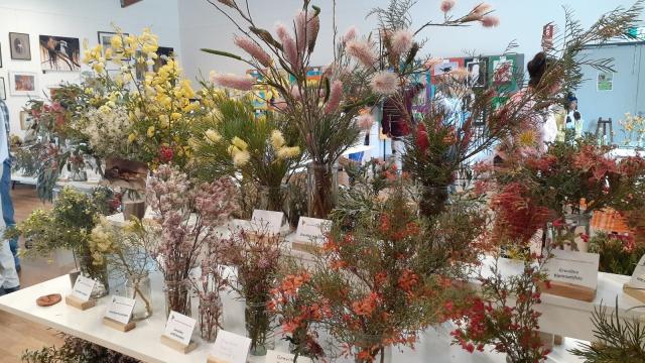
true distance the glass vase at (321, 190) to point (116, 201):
0.84 meters
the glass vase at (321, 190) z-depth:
1.72 meters
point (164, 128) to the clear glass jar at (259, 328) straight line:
0.74 meters
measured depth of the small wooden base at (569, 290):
1.39 meters
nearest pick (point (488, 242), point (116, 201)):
Point (488, 242)
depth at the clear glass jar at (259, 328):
1.59 meters
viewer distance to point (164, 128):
2.02 meters
